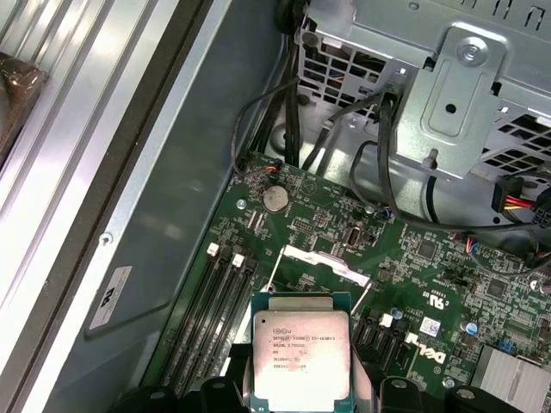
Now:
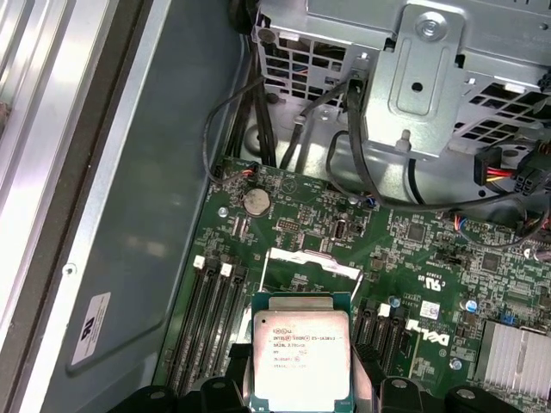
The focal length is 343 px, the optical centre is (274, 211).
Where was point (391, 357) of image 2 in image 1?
[386, 367]
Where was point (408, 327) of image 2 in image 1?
[407, 340]
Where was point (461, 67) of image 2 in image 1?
[496, 95]
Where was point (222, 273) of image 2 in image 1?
[233, 263]
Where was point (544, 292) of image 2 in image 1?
[545, 326]
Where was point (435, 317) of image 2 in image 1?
[434, 334]
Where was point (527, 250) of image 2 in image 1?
[533, 282]
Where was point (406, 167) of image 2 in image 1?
[425, 184]
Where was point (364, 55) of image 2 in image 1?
[403, 71]
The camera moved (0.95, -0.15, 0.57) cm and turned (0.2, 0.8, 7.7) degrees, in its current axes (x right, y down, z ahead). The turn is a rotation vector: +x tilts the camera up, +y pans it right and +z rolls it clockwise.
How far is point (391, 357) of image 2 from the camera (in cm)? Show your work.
In image 1: (386, 367)
Lens distortion: small
With the camera's turn undone = (386, 367) rotated by (-0.2, -0.8, -7.7) degrees = (401, 352)
Parallax in x = 401 - 391 = 10 px
Pixels from centre = 401 - 274 = 127 px
Depth = (focal length * move right - pixels from centre * move ahead) / parallax = (343 * 0.95 - 127 * 0.57) / 10 = (325.85 - 72.39) / 10 = 253.46 / 10 = 25.3 cm
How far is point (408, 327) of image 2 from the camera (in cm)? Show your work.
In image 1: (407, 340)
Lens distortion: small
With the camera's turn undone = (407, 340) rotated by (-0.2, -0.8, -7.7) degrees = (418, 322)
Parallax in x = 418 - 408 = 10 px
Pixels from centre = 418 - 274 = 144 px
Depth = (focal length * move right - pixels from centre * move ahead) / parallax = (343 * 0.95 - 144 * 0.57) / 10 = (325.85 - 82.08) / 10 = 243.77 / 10 = 24.4 cm
